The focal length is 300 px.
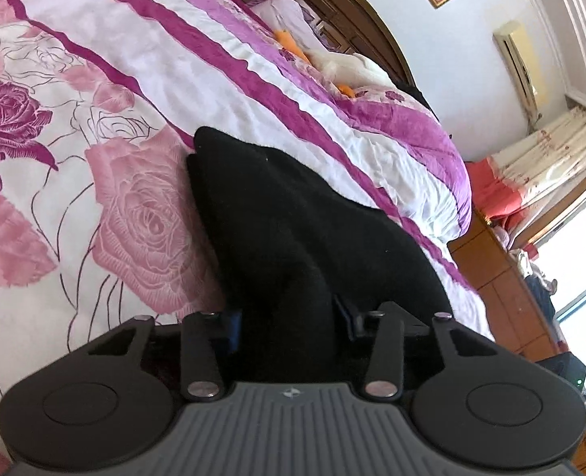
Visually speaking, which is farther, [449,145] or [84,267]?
[449,145]

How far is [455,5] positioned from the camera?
144.4 centimetres

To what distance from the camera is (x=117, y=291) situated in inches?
3.94

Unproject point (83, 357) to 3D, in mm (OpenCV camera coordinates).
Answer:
(-55, 32, 61)

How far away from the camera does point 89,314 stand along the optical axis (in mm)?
85

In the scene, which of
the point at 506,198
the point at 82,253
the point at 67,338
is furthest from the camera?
the point at 506,198

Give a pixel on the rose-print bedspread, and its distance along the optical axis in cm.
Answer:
(52, 177), 9.6 cm

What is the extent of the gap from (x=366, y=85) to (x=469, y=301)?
1.054 m

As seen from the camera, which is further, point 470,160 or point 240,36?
point 470,160

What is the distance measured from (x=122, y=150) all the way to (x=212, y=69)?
0.242 m

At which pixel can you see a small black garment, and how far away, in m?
(277, 218), 0.170 m

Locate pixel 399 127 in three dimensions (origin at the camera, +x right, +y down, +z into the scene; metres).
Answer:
(0.422, -0.434, 1.081)

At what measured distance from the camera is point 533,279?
1562mm

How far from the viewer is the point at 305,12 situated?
1470 millimetres

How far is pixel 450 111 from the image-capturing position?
204.6 centimetres

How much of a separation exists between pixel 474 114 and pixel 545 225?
1.108 m

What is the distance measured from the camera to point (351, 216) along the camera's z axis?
197 mm

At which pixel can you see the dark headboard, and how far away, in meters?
(357, 13), 1.524 meters

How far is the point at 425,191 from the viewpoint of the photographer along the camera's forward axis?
828 mm

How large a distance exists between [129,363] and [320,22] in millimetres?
2044
